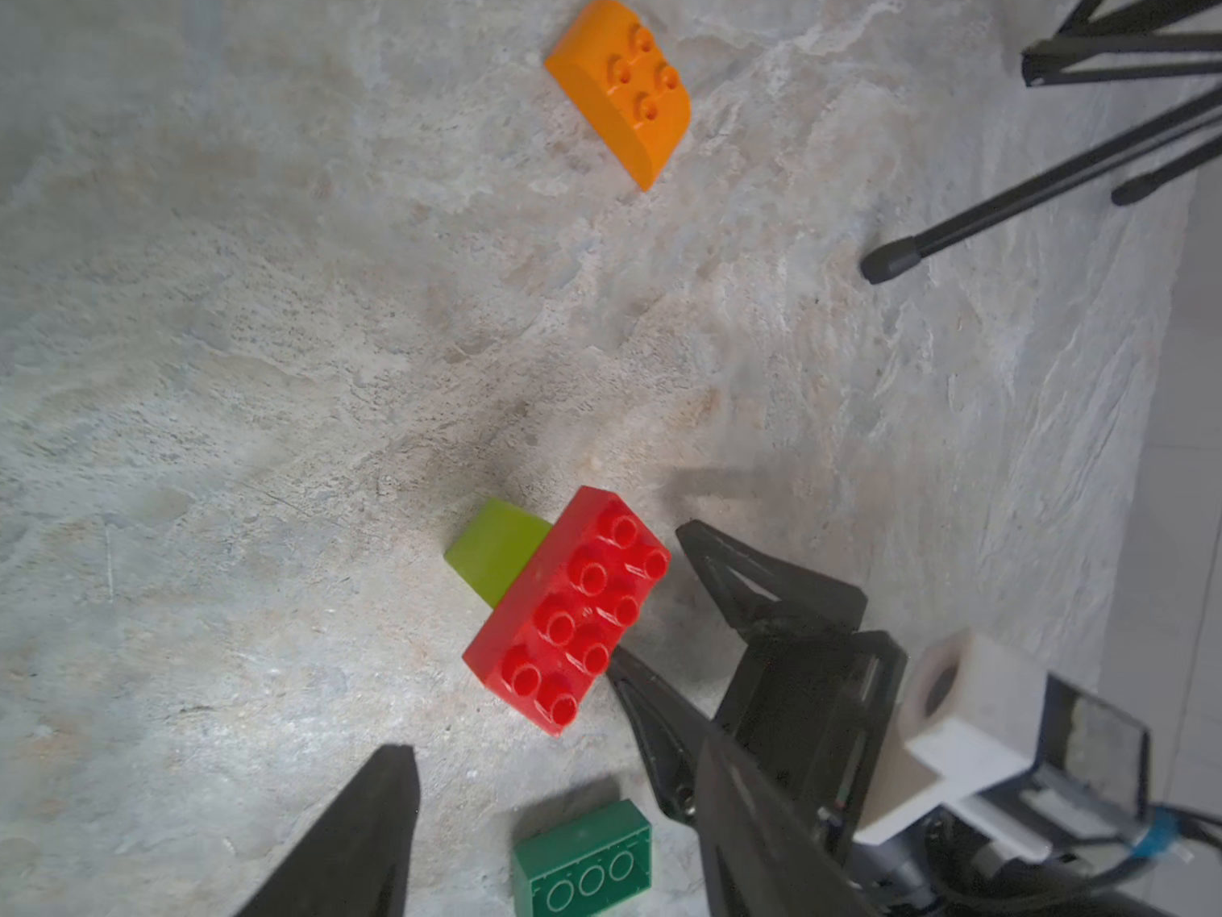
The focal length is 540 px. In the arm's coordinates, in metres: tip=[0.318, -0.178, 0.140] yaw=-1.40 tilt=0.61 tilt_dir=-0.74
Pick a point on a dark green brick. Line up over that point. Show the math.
Dark green brick: pixel (579, 868)
Spot straight below the gripper: (400, 566)
Gap right in the image ≈ 0.068 m
Gap up in the image ≈ -0.133 m
Image right, in the arm's axes = (cos(yaw), sin(yaw)) = (cos(-1.40), sin(-1.40)) = (0.170, -0.985)
Image up, in the arm's axes = (-sin(yaw), cos(yaw)) = (0.985, 0.170)
Move = gap right * image right + gap up * image up = 0.068 * (0.170, -0.985) + (-0.133) * (0.985, 0.170) = (-0.119, -0.090) m
Goal = tip + move = (0.318, -0.178) + (-0.119, -0.090) = (0.199, -0.268) m
Length of the move = sqrt((-0.119)^2 + (-0.090)^2) = 0.149 m
Already lined up (within 0.02 m)? 0.149 >= 0.02, so no
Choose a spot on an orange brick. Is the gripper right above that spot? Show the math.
Orange brick: pixel (611, 68)
Spot straight below the gripper: (400, 566)
Gap right in the image ≈ 0.077 m
Gap up in the image ≈ 0.174 m
Image right, in the arm's axes = (cos(yaw), sin(yaw)) = (cos(-1.40), sin(-1.40)) = (0.170, -0.985)
Image up, in the arm's axes = (-sin(yaw), cos(yaw)) = (0.985, 0.170)
Move = gap right * image right + gap up * image up = 0.077 * (0.170, -0.985) + 0.174 * (0.985, 0.170) = (0.184, -0.046) m
Goal = tip + move = (0.318, -0.178) + (0.184, -0.046) = (0.502, -0.224) m
Length of the move = sqrt(0.184^2 + (-0.046)^2) = 0.190 m
Lined up (within 0.02 m)? 0.190 >= 0.02, so no
